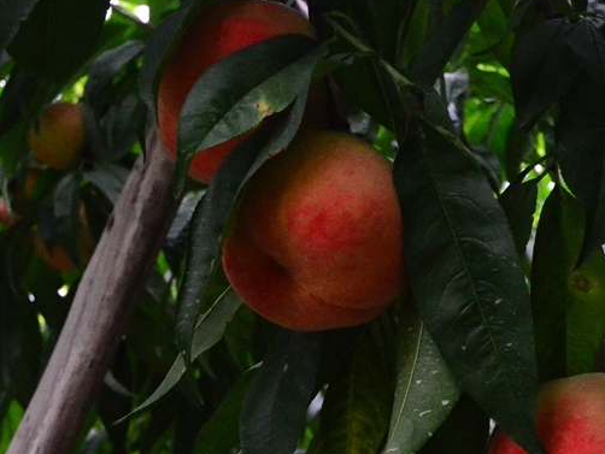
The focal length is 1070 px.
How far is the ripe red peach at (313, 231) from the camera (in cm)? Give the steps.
Edges: (317, 131), (315, 332)
Actual size ≈ 8.2 cm
Apparent size = √((317 − 315)² + (332 − 131)²) = 201 px
Depth = focal length × actual size ÷ apparent size = 1070 × 8.2 ÷ 201 = 43.7 cm
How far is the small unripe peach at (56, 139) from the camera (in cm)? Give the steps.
Edges: (59, 101), (59, 169)
Actual size ≈ 7.3 cm
Apparent size = 169 − 101 = 68 px
Depth = focal length × actual size ÷ apparent size = 1070 × 7.3 ÷ 68 = 114.9 cm
